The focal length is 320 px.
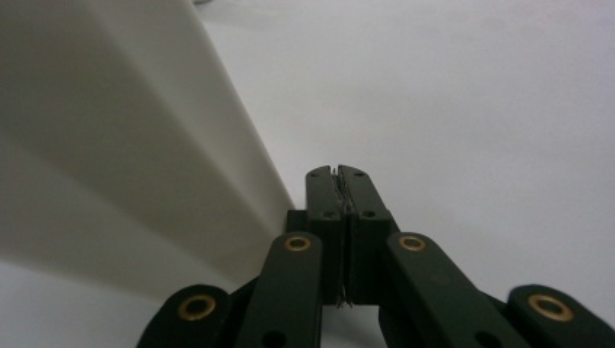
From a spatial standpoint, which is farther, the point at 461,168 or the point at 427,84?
the point at 427,84

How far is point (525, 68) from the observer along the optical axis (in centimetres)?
13.8

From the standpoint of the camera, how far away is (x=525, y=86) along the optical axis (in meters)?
0.133

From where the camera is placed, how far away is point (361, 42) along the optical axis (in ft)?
0.539

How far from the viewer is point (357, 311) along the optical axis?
8.4 centimetres

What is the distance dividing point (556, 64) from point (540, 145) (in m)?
0.046

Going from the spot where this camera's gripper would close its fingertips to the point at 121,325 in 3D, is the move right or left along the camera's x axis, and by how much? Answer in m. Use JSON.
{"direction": "left", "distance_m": 0.075}

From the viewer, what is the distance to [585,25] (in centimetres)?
14.4

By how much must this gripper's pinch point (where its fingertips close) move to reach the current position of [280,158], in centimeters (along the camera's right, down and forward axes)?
(-2.0, -1.3, 2.4)

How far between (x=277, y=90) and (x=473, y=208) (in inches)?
4.02

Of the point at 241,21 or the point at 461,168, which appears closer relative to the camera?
the point at 461,168

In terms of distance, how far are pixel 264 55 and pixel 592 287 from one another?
0.545 feet

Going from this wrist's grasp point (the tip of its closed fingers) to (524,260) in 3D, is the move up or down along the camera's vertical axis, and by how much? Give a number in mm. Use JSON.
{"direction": "down", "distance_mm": 21}

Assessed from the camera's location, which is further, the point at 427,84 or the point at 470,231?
the point at 427,84

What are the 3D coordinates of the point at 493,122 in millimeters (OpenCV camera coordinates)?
(76, -21, 127)

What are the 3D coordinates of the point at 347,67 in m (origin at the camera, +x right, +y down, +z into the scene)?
(0.020, -0.053, 0.157)

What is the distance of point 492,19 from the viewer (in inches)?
6.16

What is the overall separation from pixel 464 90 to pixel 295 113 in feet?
0.249

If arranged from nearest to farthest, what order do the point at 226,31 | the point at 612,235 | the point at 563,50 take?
the point at 612,235 → the point at 563,50 → the point at 226,31

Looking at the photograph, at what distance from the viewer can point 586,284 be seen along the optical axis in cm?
9.3

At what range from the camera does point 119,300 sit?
116 millimetres

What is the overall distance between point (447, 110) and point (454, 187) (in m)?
0.037

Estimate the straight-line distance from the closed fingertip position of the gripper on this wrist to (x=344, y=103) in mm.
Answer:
52

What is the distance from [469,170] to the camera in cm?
11.8

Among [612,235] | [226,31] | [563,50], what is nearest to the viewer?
[612,235]

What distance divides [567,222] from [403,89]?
8.0cm

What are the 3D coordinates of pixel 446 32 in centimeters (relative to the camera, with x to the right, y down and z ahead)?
(7.0, -7.1, 15.8)
